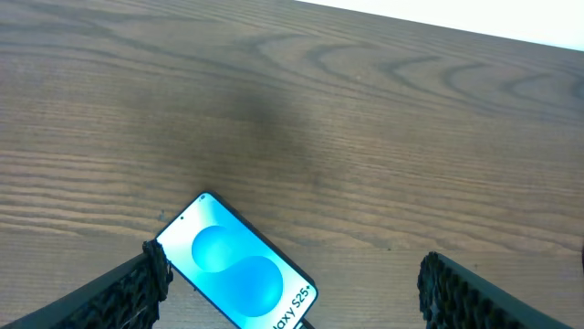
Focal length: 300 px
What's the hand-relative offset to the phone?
left: 1.7 in, then down: 6.0 in, then forward: 5.4 in

